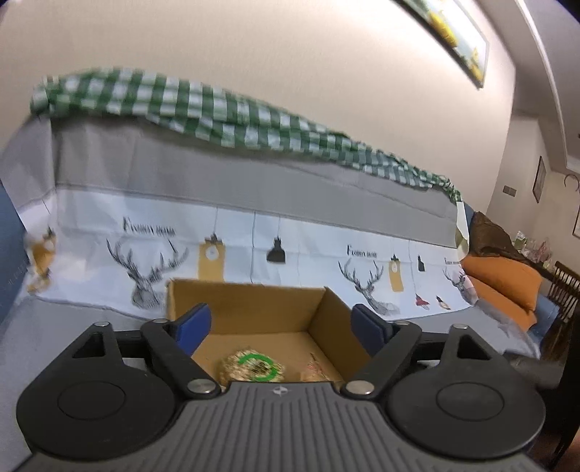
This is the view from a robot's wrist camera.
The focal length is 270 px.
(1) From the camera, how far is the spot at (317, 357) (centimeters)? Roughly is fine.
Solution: Looks like 44 centimeters.
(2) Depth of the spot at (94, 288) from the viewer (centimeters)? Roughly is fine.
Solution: Depth: 43 centimeters.
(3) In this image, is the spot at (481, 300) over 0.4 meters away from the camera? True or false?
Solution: true
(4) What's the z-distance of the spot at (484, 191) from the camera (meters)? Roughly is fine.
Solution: The depth is 1.53 meters.
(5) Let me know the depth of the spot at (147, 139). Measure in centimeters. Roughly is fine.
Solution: 51 centimeters or so.
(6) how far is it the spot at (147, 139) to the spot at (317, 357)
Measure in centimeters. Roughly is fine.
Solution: ~56 centimeters
